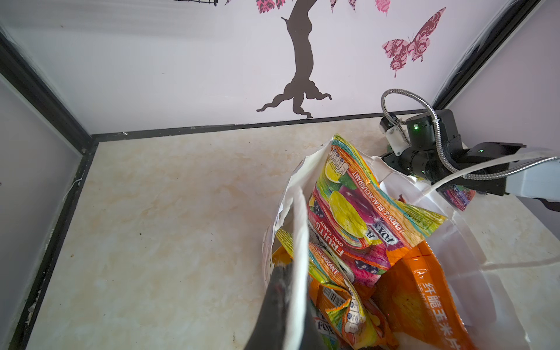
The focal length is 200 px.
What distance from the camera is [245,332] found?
1.066ft

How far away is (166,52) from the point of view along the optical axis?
43.1 centimetres

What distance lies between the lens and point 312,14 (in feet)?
1.50

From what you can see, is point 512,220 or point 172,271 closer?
point 172,271

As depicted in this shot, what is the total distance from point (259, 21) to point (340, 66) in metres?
0.27

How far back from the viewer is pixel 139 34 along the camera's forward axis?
0.40 metres

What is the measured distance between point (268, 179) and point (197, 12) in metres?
0.36

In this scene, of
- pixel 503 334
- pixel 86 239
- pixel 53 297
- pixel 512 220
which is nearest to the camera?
pixel 503 334

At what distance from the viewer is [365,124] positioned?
2.193 feet

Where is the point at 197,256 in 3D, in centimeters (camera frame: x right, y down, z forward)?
(-16.4, 16.1, 37.9)

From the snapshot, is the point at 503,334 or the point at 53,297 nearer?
the point at 503,334

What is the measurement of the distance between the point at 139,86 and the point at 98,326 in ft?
1.47

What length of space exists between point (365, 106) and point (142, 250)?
0.76 m

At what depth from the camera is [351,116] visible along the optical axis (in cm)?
70.2

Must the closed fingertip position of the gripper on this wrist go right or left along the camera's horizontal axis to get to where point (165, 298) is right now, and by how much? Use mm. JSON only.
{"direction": "left", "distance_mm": 201}

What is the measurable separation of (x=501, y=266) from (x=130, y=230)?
0.77 m

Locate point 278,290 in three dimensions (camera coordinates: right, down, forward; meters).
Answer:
(-0.001, 0.044, 0.076)

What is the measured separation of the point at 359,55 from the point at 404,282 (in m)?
0.56

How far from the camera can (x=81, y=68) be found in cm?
41.0

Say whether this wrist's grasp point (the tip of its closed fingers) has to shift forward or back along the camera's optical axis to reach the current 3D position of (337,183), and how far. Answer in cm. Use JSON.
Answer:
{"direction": "forward", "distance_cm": 11.2}

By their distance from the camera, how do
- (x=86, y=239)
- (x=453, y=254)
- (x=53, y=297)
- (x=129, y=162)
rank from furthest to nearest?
(x=129, y=162)
(x=86, y=239)
(x=53, y=297)
(x=453, y=254)

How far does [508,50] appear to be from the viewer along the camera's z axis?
0.59m

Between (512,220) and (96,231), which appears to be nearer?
(96,231)

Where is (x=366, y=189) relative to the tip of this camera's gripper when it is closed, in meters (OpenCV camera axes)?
(0.080, -0.031, 0.091)

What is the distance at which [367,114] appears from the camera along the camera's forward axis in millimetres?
719

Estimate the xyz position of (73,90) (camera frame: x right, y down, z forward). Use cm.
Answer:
(-46.5, -16.3, 43.5)

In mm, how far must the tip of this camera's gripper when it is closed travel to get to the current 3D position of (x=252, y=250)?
327
